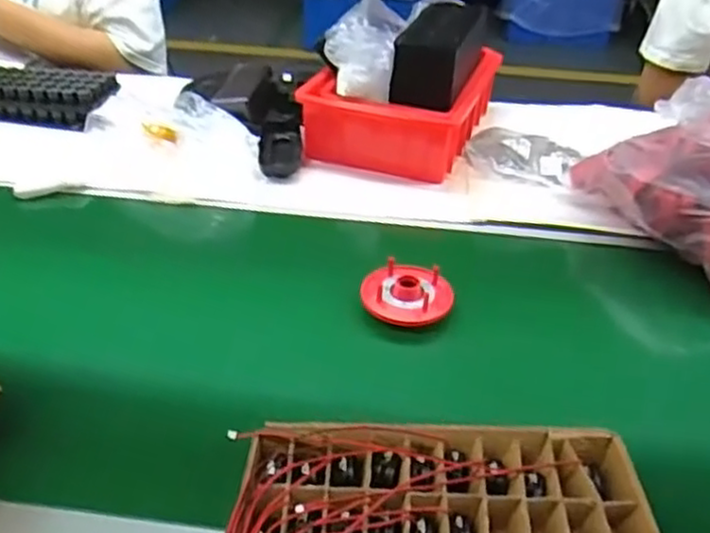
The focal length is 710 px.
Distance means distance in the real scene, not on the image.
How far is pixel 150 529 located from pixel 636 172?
1.867 ft

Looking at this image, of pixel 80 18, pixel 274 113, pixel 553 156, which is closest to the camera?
pixel 553 156

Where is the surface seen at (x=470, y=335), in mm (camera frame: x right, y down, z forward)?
(158, 94, 970)

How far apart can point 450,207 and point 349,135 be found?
154mm

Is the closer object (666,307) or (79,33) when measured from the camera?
(666,307)

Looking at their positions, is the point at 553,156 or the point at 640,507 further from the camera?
the point at 553,156

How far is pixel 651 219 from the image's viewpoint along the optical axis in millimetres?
734

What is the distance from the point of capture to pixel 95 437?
63.4 centimetres

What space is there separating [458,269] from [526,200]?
0.157 meters

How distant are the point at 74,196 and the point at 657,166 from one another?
65.0cm

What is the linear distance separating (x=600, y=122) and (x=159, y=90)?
0.636 m

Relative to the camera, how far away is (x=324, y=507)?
434 millimetres

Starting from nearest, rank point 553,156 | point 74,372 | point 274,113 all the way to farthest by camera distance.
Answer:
point 74,372 < point 553,156 < point 274,113

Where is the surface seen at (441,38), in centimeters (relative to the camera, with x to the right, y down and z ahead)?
(10.4, -27.7, 86.2)

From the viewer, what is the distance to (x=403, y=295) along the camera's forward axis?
64.9 centimetres

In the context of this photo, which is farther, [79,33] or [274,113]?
[79,33]

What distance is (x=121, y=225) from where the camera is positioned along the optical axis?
0.814 meters

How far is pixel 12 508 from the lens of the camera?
1.581 ft

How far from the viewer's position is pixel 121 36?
1230 millimetres

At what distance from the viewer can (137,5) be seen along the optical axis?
4.067 feet

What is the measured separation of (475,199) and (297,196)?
0.210 m

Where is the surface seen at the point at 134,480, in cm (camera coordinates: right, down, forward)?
(-20.2, 19.7, 64.9)

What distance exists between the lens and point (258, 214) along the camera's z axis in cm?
86.3
